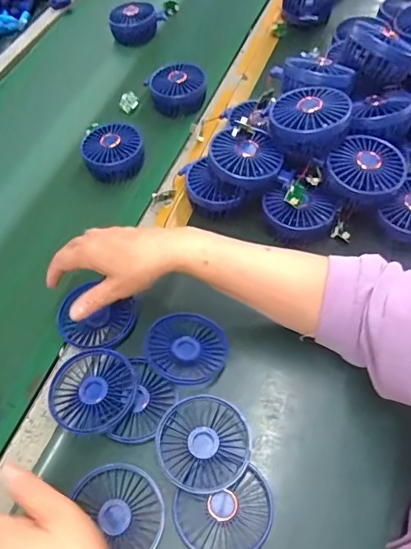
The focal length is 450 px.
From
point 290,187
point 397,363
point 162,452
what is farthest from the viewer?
point 290,187

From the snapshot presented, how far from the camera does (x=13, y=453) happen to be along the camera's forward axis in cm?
41.6

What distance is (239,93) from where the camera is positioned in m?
0.737

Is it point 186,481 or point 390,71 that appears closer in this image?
point 186,481

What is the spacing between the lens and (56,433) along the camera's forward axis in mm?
433

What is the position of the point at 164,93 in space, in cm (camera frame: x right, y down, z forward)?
(-6.1, -26.7, 68.3)

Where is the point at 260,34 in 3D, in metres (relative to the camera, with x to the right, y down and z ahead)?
(0.091, -0.401, 0.783)

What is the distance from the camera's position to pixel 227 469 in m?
0.402

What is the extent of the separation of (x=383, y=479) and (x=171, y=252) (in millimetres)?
280

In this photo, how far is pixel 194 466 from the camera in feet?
1.326

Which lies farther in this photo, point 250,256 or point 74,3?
point 74,3

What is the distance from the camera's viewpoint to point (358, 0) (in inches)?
33.95

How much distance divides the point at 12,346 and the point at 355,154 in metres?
0.587

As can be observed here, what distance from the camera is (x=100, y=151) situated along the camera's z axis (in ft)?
2.015

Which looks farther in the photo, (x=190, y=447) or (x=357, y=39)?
(x=357, y=39)

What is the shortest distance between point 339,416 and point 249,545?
14.5cm

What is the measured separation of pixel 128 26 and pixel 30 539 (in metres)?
0.799

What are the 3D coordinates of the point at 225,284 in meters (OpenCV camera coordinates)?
(0.019, 0.010, 0.421)

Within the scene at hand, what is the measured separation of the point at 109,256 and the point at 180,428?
0.589ft

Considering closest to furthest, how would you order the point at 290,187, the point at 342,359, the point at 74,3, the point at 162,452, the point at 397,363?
the point at 397,363 → the point at 162,452 → the point at 342,359 → the point at 290,187 → the point at 74,3

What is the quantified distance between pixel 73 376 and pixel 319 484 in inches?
10.17

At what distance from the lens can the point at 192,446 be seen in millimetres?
411

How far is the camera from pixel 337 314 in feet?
1.371
